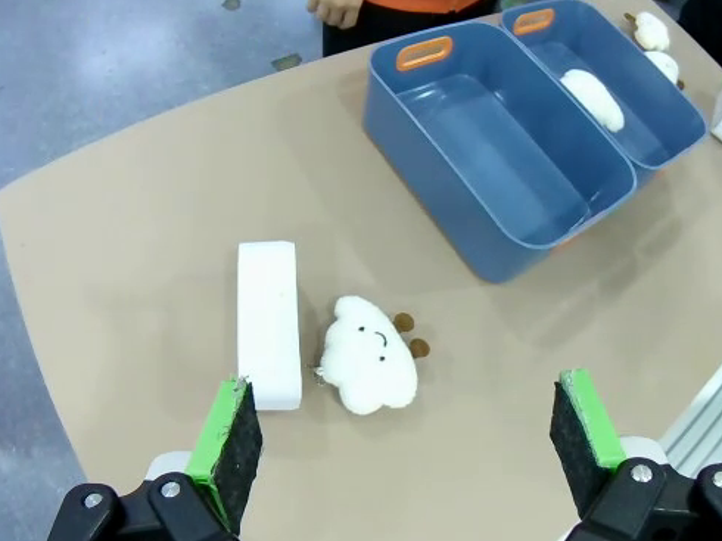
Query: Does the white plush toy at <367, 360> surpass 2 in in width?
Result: Yes.
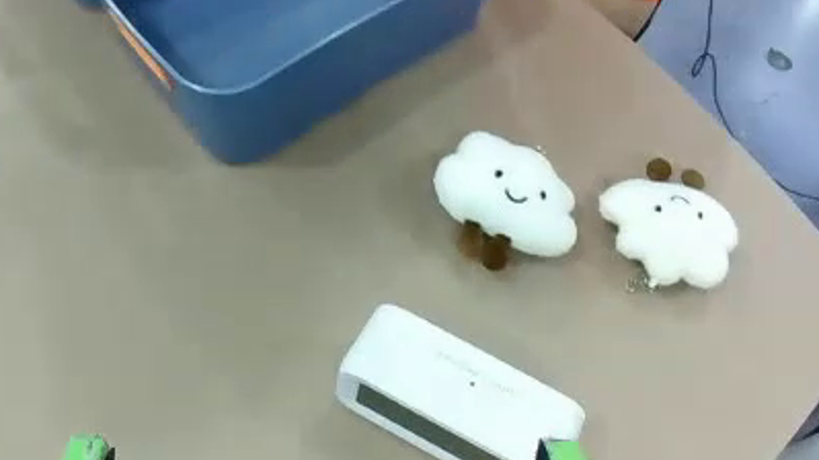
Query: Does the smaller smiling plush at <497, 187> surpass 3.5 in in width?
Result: No.
